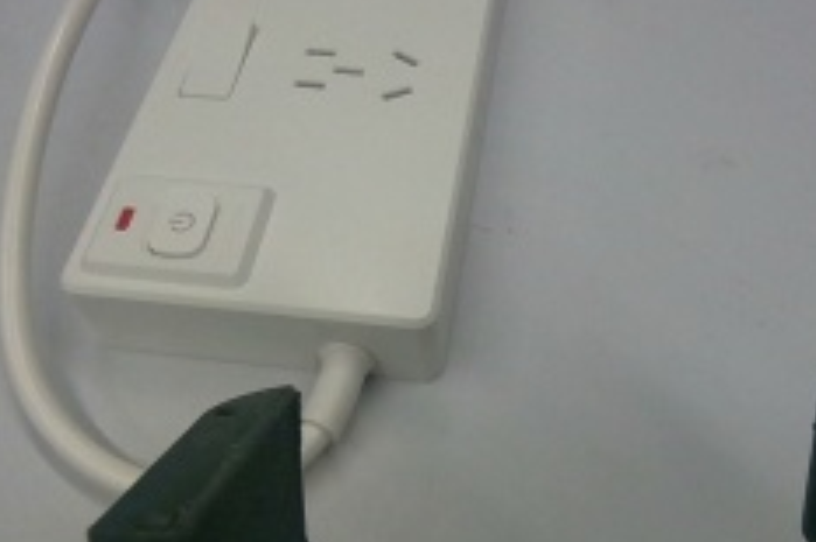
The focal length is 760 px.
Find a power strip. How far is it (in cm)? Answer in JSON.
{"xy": [267, 246], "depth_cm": 17.2}
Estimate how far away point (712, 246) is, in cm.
20.4
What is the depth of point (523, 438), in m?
0.177
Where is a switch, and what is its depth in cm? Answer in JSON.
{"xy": [183, 218], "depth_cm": 17.2}
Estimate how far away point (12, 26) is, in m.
0.245
